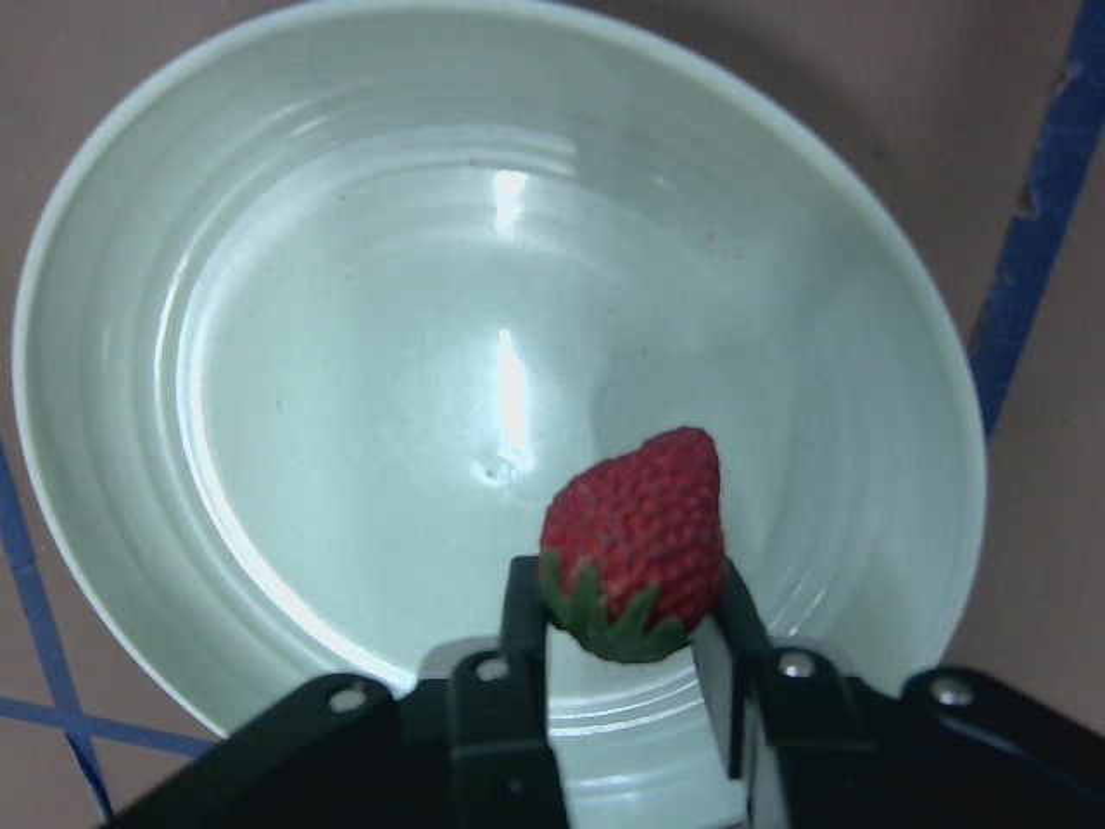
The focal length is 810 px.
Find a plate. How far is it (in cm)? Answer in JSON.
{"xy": [385, 266], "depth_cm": 16.9}
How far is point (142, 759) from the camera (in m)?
0.270
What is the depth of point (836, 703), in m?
0.103
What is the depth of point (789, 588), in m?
0.180
